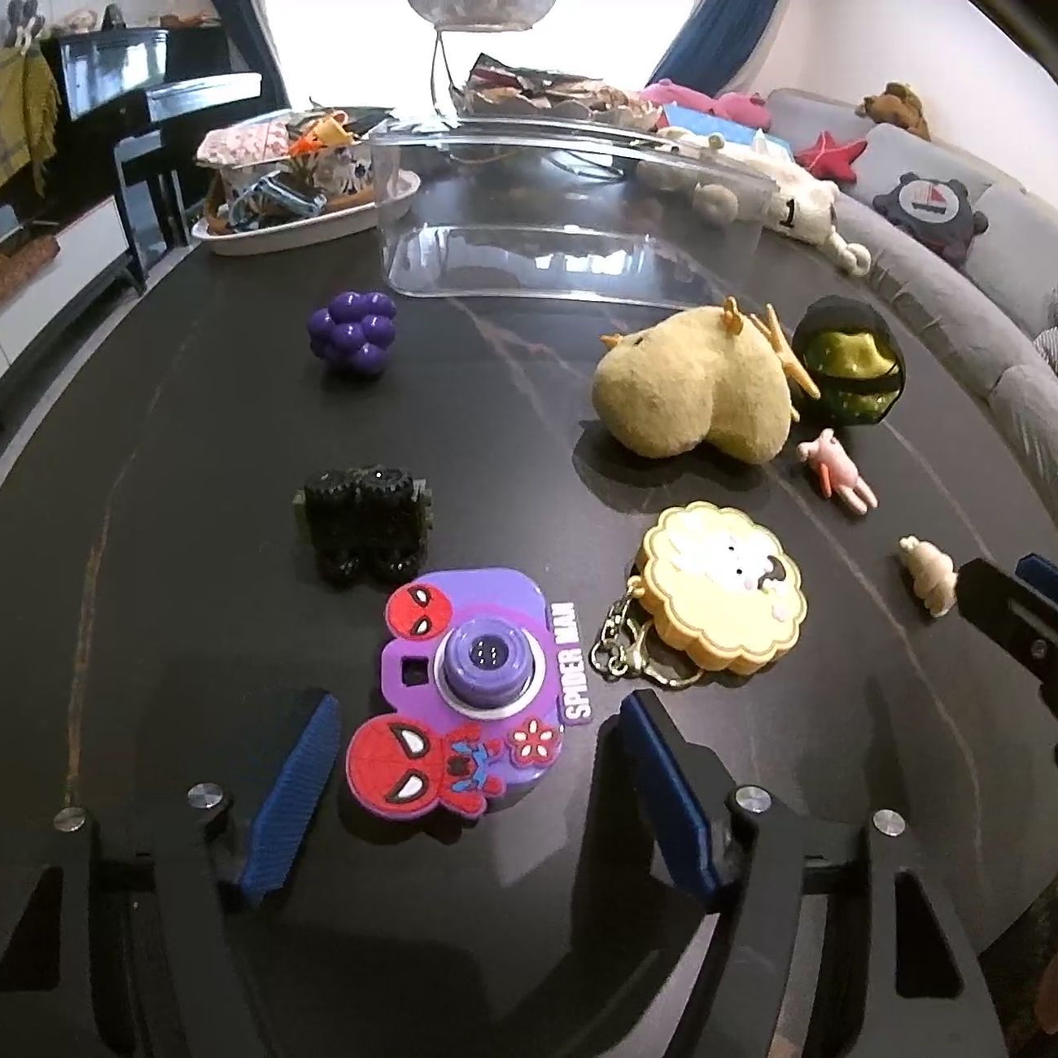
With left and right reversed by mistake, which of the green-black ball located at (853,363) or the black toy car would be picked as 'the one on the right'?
the black toy car

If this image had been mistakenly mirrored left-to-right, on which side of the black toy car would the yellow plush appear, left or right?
left

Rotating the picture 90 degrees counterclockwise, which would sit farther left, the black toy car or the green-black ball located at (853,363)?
the green-black ball

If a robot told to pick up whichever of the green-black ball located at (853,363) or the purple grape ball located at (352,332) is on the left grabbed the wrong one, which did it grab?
the green-black ball

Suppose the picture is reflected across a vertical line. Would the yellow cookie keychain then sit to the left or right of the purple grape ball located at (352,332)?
left

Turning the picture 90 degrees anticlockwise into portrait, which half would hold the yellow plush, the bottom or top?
top

